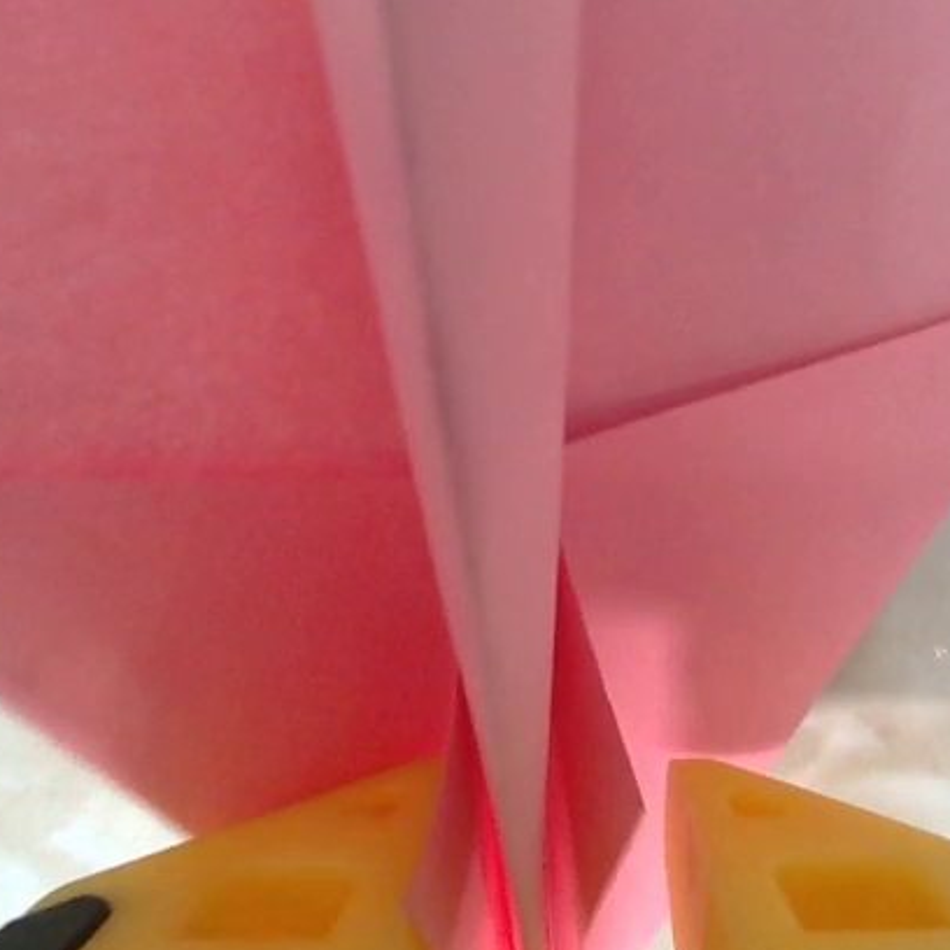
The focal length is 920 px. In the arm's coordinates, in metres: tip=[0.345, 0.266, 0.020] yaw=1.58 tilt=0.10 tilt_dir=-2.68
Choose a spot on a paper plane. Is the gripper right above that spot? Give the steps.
Paper plane: at (168, 352)
Spot straight below the gripper: (568, 800)
Gap right in the image ≈ -0.038 m
Gap up in the image ≈ 0.045 m
Image right, in the arm's axes = (cos(yaw), sin(yaw)) = (cos(1.58), sin(1.58)) = (-0.009, 1.000)
Image up, in the arm's axes = (-sin(yaw), cos(yaw)) = (-1.000, -0.009)
Move = gap right · image right + gap up · image up = -0.038 · (-0.009, 1.000) + 0.045 · (-1.000, -0.009) = (-0.045, -0.038) m
Target = tip + move = (0.345, 0.266) + (-0.045, -0.038) = (0.300, 0.228) m
Distance to move = √((-0.045)² + (-0.038)²) = 0.059 m
Lined up (within 0.02 m)? 0.059 ≥ 0.02, so no
